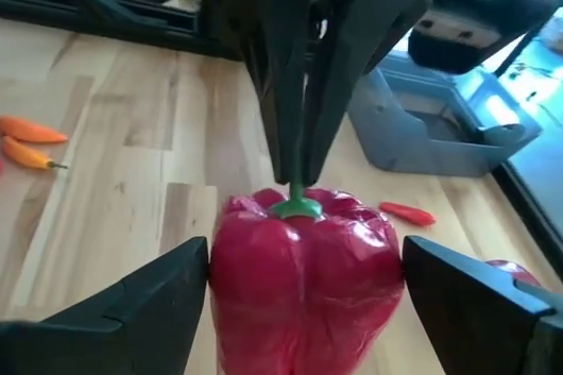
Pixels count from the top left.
gripper-frame offset to the red pepper at (308, 276):
2 mm left, 1 mm down and 12 mm back
measured depth of the thin orange carrot at (32, 158):
275 mm
the thin orange carrot at (32, 158) left-right relation to gripper:
left
